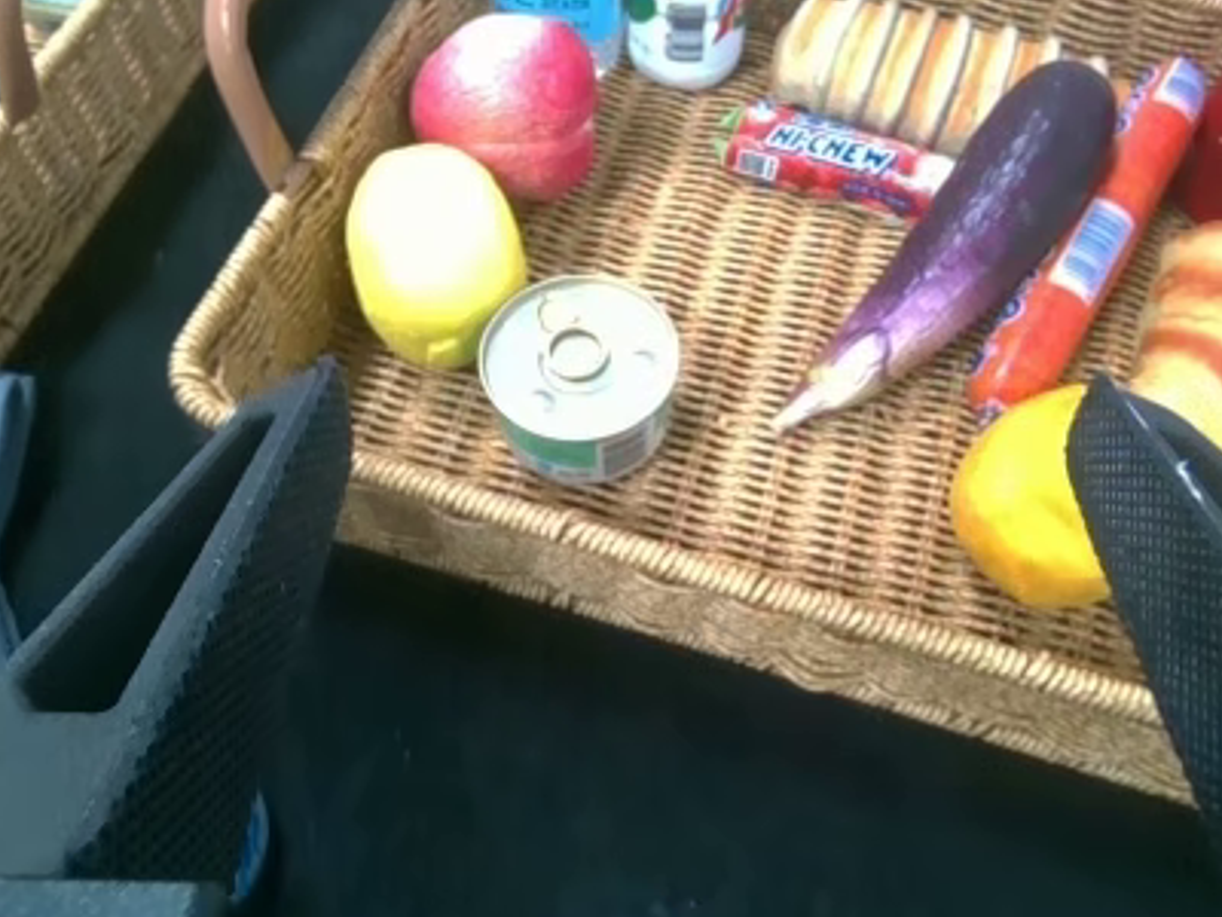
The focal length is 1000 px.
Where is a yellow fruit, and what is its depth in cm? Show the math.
Pixel: (435, 246)
Edge pixels: (409, 148), (463, 365)
Apparent span = √((463 − 409)² + (365 − 148)²) = 224 px
Physical span ≈ 7.8 cm
Depth = focal length × physical span / apparent span = 1000 × 7.8 / 224 = 34.8 cm
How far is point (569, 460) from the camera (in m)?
0.33
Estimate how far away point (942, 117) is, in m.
0.40
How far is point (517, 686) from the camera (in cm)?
32.2
